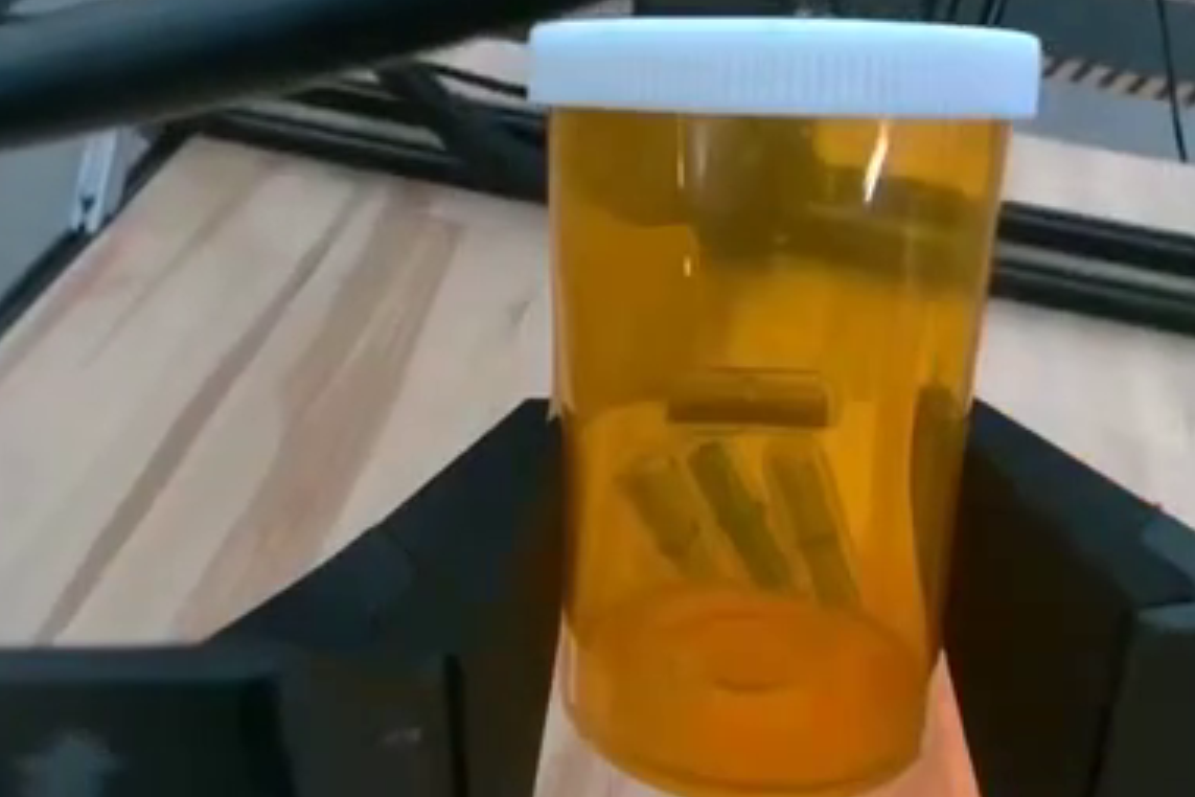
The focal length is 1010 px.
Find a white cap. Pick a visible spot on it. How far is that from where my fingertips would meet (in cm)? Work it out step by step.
Where the fingertips would meet: pixel (717, 442), depth ≈ 10.9 cm
White cap: pixel (679, 64), depth ≈ 8.1 cm
Ahead = object depth − fingertip depth = 8.1 − 10.9 = -2.8 cm
Right of the fingertips ≈ -0.6 cm
Down from the fingertips ≈ -3.5 cm
Total distance = √(ahead² + right² + down²) = √((-2.8)² + (-0.6)² + (-3.5)²) = 4.5 cm
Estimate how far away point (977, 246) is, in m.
0.089
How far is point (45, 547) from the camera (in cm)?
48.1
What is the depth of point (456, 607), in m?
0.070
